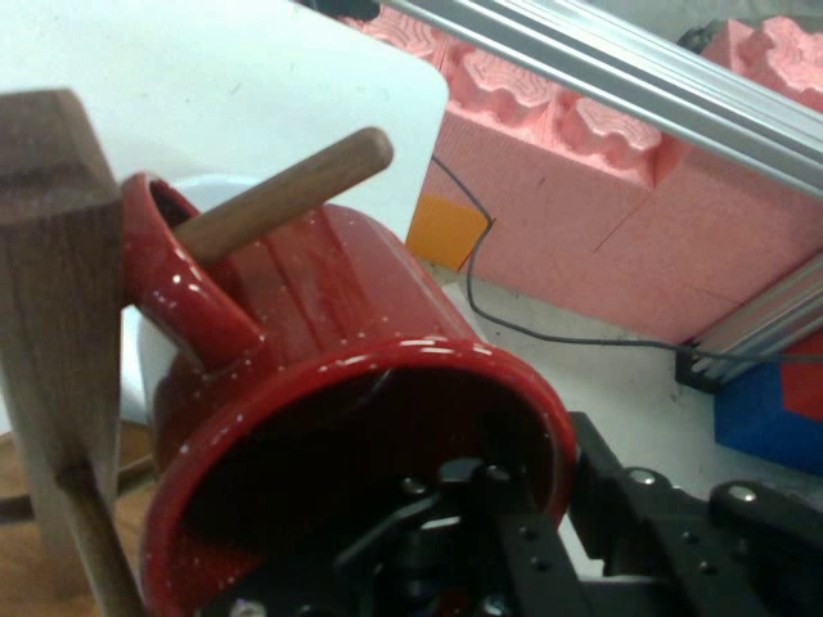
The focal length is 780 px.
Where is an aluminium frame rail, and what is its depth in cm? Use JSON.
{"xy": [617, 57], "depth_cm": 78.2}
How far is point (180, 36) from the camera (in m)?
0.55
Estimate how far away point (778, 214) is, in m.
0.98
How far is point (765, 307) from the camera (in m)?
1.11
